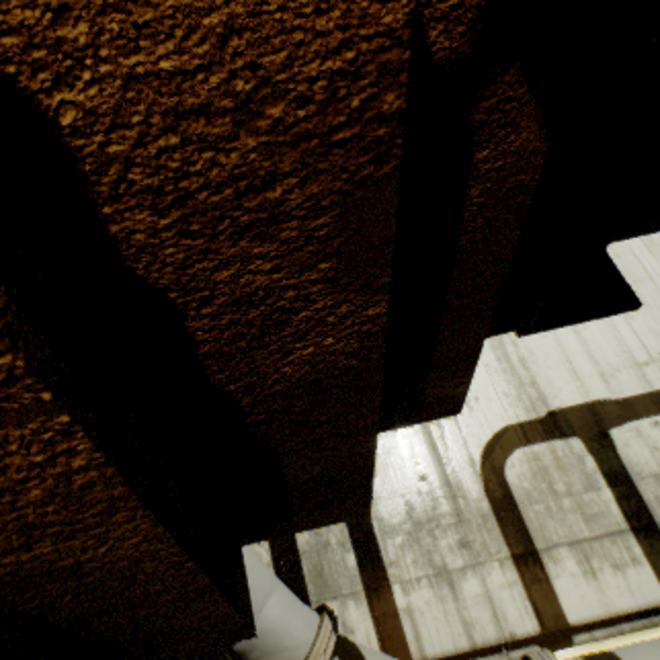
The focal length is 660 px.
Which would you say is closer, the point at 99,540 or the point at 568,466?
the point at 99,540

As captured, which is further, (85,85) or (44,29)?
(85,85)

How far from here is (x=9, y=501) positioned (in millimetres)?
735

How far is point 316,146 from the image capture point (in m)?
0.72

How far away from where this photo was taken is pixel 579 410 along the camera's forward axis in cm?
549

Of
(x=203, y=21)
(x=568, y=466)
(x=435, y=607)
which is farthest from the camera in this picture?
(x=568, y=466)

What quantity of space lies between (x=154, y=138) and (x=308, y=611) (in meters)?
3.91

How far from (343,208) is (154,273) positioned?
0.85 feet

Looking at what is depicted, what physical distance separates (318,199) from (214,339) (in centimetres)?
32

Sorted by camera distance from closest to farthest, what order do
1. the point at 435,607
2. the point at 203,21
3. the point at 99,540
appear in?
the point at 203,21, the point at 99,540, the point at 435,607

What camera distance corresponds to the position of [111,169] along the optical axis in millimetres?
666

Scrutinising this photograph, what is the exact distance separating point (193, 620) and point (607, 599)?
4.05m

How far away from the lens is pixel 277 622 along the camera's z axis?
12.9ft

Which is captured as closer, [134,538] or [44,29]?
[44,29]

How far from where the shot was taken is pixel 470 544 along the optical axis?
197 inches

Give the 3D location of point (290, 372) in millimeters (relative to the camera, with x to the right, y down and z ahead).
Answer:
(-77, 68, 1177)

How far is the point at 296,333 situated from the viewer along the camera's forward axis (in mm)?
1066

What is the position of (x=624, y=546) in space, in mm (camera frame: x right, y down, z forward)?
(1948, 1415, 5012)

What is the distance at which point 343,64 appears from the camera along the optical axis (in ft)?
2.08

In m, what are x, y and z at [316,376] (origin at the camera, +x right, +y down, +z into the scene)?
(-0.03, 0.08, 1.22)

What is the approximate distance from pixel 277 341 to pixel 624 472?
15.8ft

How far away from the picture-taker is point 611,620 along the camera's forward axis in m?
4.89

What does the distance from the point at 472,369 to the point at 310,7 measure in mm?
1533
